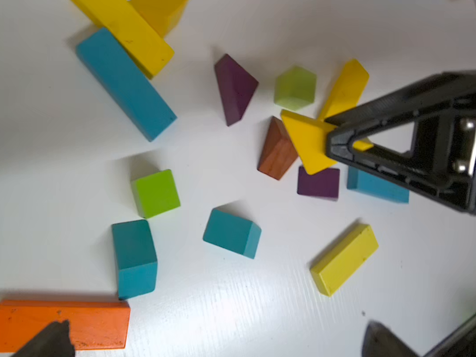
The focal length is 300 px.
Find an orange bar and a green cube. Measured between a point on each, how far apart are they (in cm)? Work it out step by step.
Orange bar: at (97, 319), depth ≈ 22.1 cm
Green cube: at (156, 197), depth ≈ 23.0 cm
Difference across the image ≈ 9.4 cm
Depth difference = 23.0 − 22.1 = 0.9 cm
Distance = √(difference across the image² + depth difference²) = √(9.4² + 0.9²) = 9.4 cm
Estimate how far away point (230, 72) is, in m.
0.27
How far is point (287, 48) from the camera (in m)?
0.33
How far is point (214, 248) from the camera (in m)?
0.28
